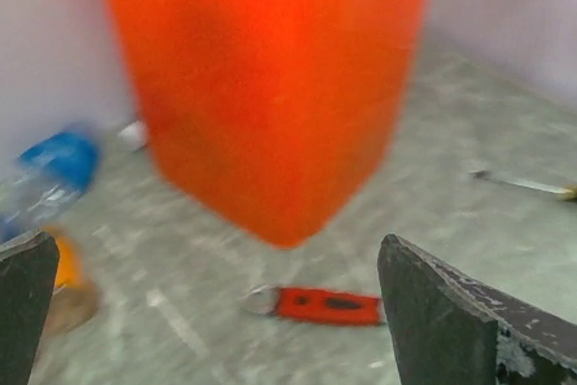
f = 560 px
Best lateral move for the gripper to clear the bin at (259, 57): left.
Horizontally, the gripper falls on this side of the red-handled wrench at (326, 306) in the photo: left
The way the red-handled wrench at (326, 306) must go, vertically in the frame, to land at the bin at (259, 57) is up.
